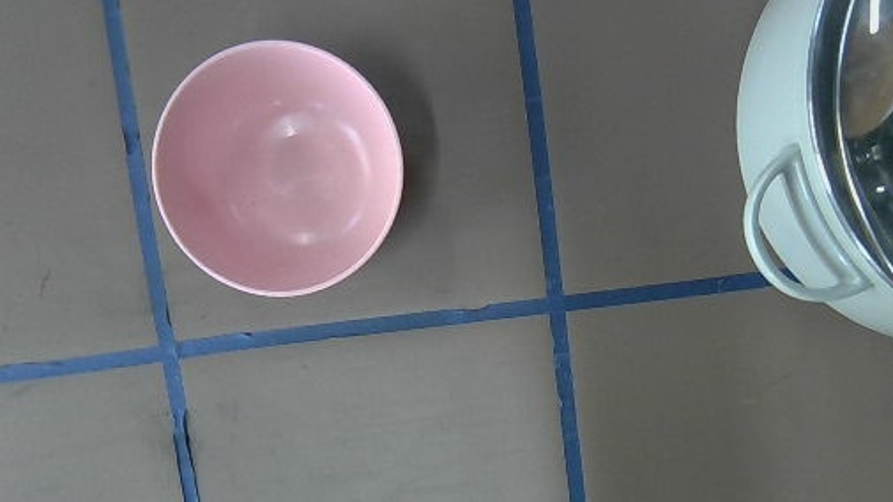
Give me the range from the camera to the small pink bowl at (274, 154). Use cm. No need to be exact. Its depth is about 48 cm.
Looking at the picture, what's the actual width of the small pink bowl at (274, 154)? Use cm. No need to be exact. Just about 13 cm.
